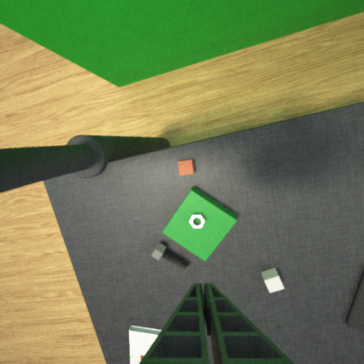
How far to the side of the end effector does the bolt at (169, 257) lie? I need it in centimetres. Left 4.4 centimetres.
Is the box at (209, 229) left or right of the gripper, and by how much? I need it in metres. Right 0.037 metres.
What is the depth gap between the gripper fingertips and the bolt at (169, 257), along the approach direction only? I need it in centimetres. About 30.7 centimetres.
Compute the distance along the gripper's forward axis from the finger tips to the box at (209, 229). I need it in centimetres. About 27.4 centimetres.
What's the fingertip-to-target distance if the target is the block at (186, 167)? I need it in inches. About 11.5 inches.
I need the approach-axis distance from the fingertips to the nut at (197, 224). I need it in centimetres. About 26.9 centimetres.
